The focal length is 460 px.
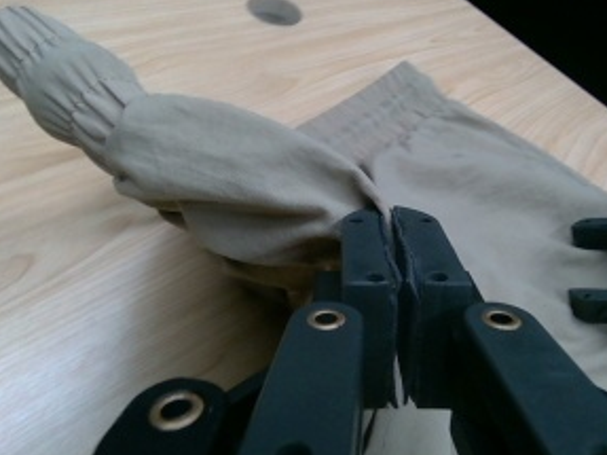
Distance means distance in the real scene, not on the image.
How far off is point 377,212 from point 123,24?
314 mm

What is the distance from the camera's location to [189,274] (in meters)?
0.244

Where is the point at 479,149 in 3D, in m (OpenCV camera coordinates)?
(0.134, -0.059, 0.337)

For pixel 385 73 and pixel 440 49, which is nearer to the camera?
pixel 385 73

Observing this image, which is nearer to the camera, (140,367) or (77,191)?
(140,367)

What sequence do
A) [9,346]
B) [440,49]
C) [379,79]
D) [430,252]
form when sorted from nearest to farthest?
1. [430,252]
2. [9,346]
3. [379,79]
4. [440,49]

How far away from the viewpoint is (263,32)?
388 millimetres

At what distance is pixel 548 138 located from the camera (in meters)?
0.392

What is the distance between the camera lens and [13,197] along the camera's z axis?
0.248m

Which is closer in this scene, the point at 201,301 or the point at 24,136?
the point at 201,301

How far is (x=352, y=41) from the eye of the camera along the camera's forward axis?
0.412m

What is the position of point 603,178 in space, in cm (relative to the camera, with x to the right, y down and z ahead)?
(26.1, -4.2, 37.5)

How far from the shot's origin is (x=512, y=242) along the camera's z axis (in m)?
0.294

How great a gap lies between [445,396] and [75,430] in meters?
0.170

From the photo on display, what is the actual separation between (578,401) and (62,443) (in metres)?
0.199

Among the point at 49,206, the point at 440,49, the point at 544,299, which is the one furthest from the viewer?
the point at 440,49

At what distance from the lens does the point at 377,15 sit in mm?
452

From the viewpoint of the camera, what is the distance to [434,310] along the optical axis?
79mm

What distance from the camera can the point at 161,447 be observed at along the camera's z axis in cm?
5.3

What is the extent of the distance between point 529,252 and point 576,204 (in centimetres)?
6.2

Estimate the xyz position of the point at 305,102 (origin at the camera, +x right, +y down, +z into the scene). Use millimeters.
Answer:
(2, -94, 346)

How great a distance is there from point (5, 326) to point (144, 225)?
77 millimetres
